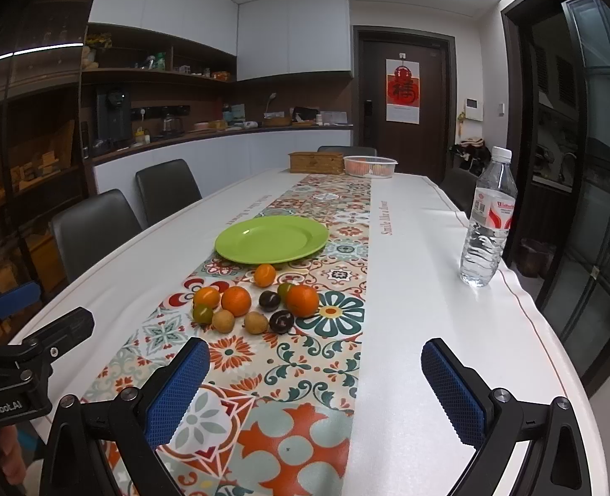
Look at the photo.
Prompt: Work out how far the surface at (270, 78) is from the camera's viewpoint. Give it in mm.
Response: 1936 mm, roughly.

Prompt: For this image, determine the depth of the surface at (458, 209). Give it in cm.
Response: It's about 72 cm away.

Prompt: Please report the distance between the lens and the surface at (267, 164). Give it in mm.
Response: Depth: 2214 mm.

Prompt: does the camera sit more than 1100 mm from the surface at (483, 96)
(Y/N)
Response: Y

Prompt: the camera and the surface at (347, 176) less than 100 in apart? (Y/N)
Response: Y

